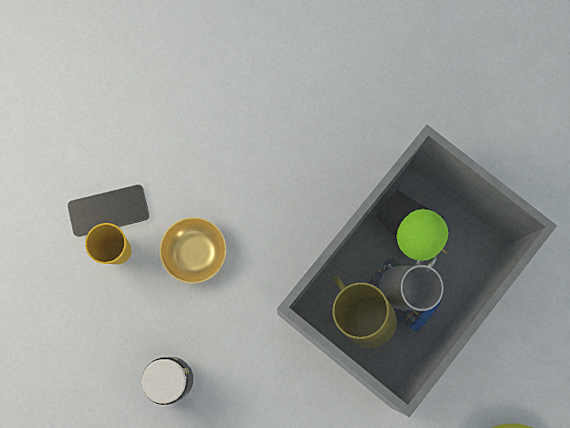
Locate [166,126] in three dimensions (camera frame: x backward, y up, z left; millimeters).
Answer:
(-1570, 164, 223)

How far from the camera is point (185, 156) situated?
5.120ft

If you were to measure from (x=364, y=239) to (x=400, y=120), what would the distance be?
23.6 centimetres

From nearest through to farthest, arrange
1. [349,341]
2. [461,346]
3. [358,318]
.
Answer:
1. [461,346]
2. [358,318]
3. [349,341]

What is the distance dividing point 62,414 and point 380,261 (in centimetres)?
63.0

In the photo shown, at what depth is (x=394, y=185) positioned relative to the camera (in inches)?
61.02

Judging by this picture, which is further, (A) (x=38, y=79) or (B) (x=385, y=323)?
(A) (x=38, y=79)

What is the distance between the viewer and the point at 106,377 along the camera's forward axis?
1.495m

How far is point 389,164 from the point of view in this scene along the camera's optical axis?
156.0 cm

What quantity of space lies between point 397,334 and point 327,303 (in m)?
0.138

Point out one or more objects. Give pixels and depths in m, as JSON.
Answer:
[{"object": "phone", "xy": [109, 209], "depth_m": 1.536}, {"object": "bowl", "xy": [192, 250], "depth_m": 1.528}]

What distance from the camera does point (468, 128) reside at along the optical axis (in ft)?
5.155

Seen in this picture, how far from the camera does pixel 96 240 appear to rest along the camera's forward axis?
1.467 m

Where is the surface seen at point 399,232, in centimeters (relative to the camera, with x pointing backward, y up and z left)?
(-133.6, -2.9, -18.3)

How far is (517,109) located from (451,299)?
1.252 ft

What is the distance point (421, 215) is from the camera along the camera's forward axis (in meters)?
1.323

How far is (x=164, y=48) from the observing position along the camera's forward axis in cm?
159.4

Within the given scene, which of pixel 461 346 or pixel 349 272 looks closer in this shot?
pixel 461 346
